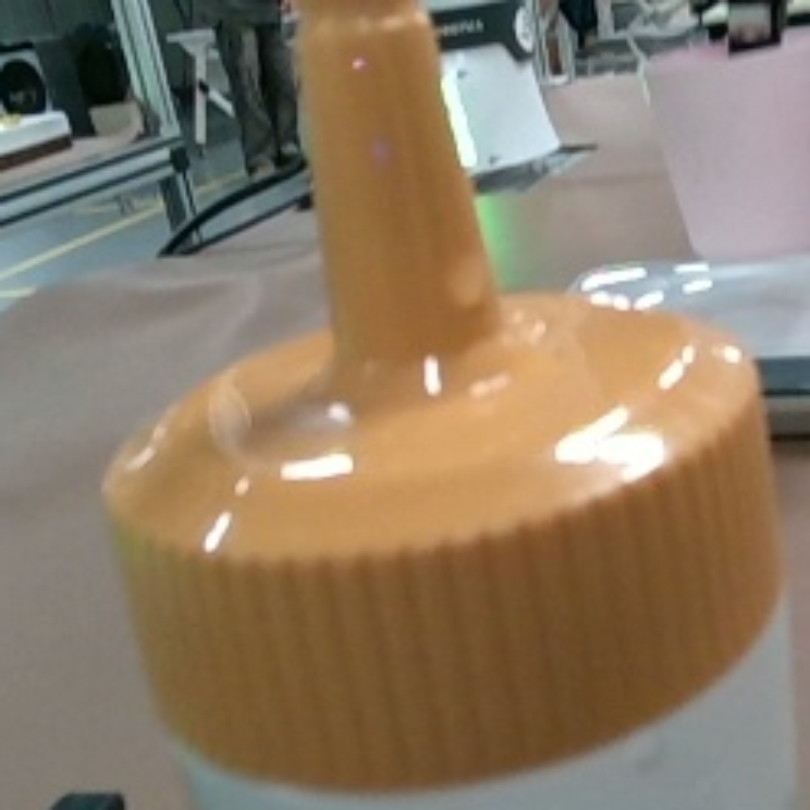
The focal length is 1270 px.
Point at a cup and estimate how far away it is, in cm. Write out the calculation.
Location: (746, 145)
Edges: (734, 57), (785, 253)
Size in the image = sqrt((785 - 734)**2 + (253 - 57)**2) = 203 px
Real size ~ 9.2 cm
Depth = focal length * real size / size in the image = 1270 * 9.2 / 203 = 57.6 cm
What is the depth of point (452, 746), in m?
0.11
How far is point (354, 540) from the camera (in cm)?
10.3
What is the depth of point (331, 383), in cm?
11.7
